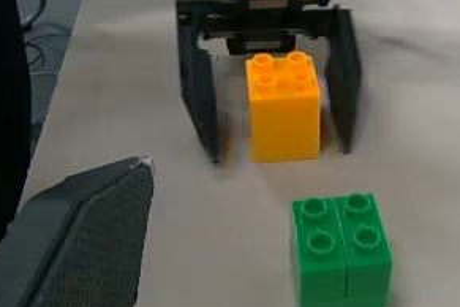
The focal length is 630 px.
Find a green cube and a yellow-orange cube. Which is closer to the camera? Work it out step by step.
Green cube: at (369, 253), depth ~ 20.5 cm
Yellow-orange cube: at (283, 89), depth ~ 27.4 cm
Depths: 20.5 < 27.4
Closer: green cube
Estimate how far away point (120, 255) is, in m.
0.085
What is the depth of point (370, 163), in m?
0.289
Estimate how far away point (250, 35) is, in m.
0.324
